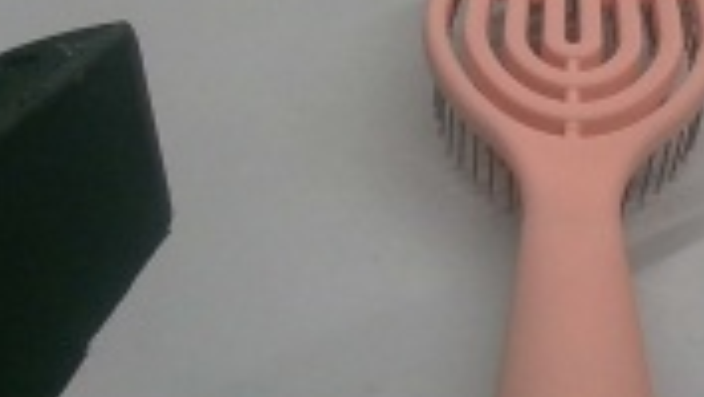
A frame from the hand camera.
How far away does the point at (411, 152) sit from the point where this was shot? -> 22.6 cm
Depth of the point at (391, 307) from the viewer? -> 18.8 cm
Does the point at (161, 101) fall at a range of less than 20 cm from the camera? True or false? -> false
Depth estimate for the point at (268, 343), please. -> 18.6 cm
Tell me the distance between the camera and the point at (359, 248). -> 20.3 cm
